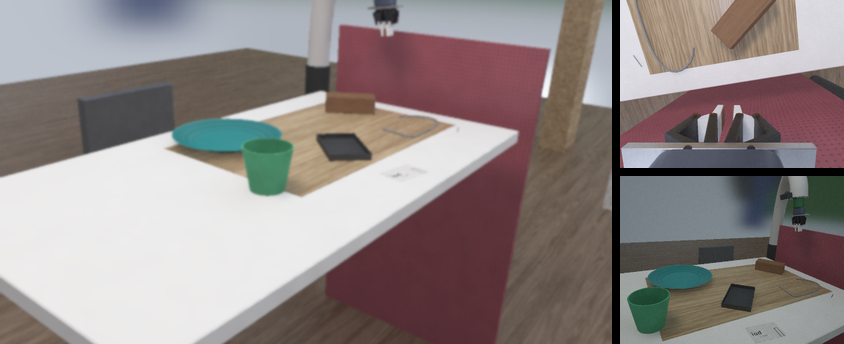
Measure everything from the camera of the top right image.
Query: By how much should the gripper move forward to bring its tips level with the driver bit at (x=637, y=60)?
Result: 21.8 cm
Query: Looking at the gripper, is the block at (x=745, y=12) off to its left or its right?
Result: right
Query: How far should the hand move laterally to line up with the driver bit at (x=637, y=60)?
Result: left: 24.7 cm
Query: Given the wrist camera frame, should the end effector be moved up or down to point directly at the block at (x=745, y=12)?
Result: up
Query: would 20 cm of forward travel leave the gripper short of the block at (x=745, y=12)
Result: no
